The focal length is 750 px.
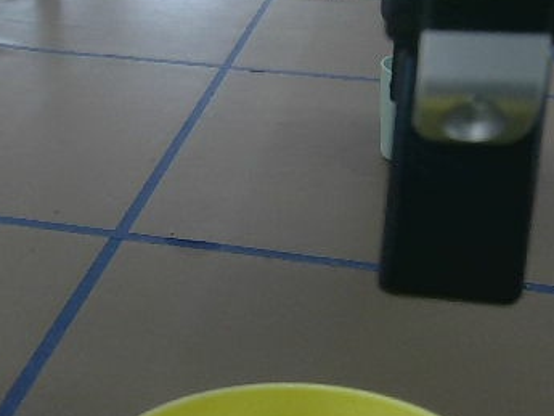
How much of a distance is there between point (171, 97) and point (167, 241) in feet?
0.964

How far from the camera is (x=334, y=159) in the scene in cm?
68.4

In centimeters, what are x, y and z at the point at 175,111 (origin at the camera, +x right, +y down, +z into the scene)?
(-10.3, -9.7, 76.2)

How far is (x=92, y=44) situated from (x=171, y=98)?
212 mm

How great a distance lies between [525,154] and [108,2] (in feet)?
3.565

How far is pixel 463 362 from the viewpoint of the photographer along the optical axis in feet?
1.461

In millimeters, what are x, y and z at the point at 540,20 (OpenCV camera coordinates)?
(35, -25, 103)

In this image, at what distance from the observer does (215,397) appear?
0.446 ft

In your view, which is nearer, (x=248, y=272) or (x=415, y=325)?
(x=415, y=325)

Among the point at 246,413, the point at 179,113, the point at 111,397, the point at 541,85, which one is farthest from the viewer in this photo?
the point at 179,113

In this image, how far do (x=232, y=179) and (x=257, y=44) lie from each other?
1.279ft

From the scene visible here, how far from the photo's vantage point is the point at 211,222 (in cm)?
57.1

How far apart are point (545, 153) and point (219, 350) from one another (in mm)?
428

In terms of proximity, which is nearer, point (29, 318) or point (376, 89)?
point (29, 318)

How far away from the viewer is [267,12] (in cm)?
111.6

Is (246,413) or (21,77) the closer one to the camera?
(246,413)

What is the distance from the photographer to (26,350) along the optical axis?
0.426m

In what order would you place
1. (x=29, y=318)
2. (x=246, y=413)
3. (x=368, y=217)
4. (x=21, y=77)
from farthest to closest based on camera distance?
(x=21, y=77) → (x=368, y=217) → (x=29, y=318) → (x=246, y=413)

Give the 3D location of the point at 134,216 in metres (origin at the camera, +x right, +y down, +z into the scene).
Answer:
(-0.110, 0.006, 0.572)

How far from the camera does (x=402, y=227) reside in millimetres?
117

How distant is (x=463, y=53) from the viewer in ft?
0.347

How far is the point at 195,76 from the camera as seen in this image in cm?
85.7

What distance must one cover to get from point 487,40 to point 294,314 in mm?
382
